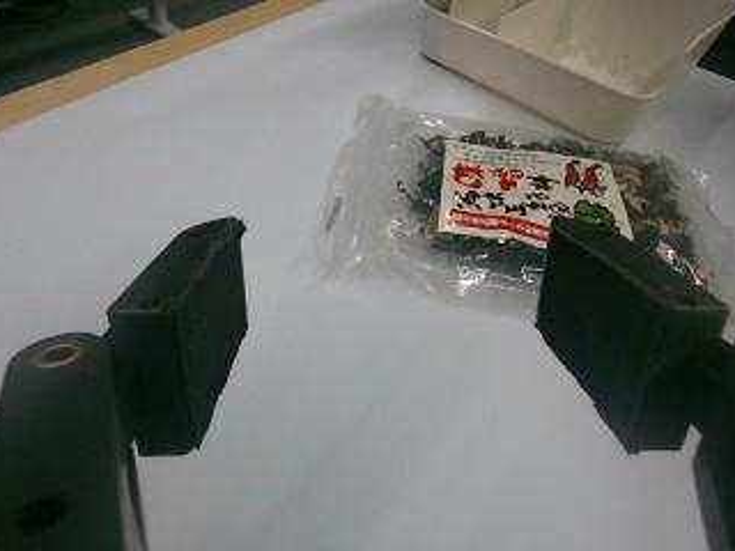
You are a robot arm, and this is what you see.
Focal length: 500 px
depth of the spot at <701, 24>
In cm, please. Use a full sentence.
Seen from the camera, the spot at <701, 24> lies at a depth of 43.1 cm.
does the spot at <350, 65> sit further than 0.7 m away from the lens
no
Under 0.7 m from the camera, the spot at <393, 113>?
yes
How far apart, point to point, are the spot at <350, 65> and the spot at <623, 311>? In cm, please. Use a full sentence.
Between the spot at <350, 65> and the spot at <623, 311>, the distance is 43.5 cm.
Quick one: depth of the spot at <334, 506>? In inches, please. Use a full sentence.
From where the picture was taken, the spot at <334, 506> is about 8.6 in away.
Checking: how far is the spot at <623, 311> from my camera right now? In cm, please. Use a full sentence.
The range from the camera to the spot at <623, 311> is 8.2 cm.
